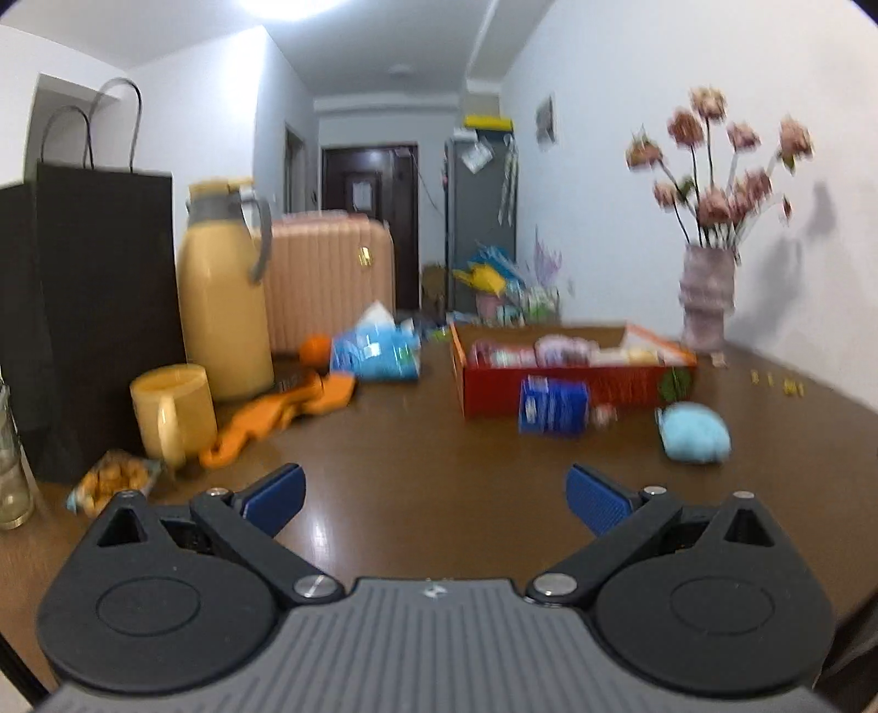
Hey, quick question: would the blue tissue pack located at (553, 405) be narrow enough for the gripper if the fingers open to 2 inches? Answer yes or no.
no
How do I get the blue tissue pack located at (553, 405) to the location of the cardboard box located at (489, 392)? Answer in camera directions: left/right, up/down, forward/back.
left 3 inches, then up 0 inches, then forward 2 inches
